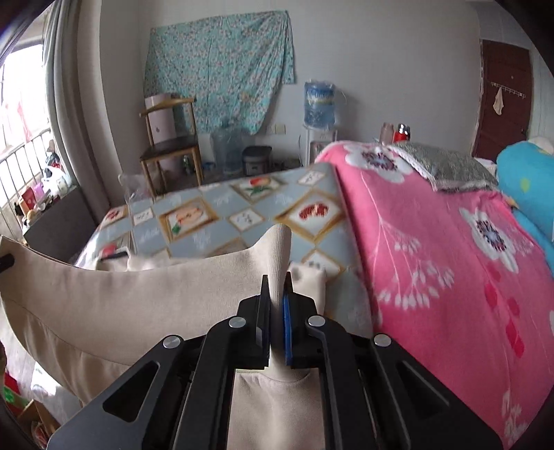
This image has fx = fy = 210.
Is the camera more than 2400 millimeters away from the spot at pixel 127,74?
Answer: No.
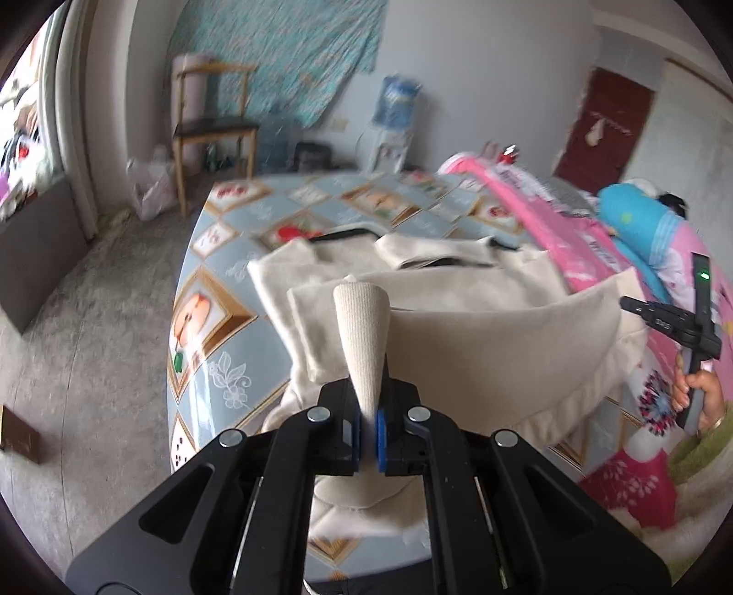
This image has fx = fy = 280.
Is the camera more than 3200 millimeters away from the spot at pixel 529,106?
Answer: No.
